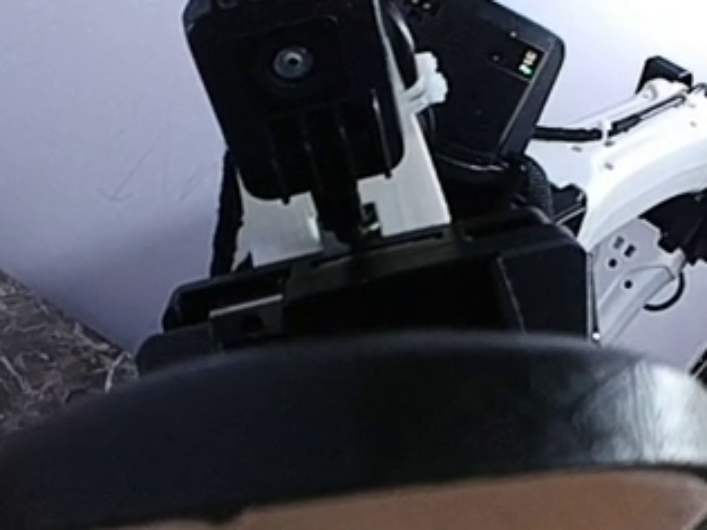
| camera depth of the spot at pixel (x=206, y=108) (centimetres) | 71 |
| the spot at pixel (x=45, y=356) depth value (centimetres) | 57 |
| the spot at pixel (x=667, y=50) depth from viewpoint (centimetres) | 70 |
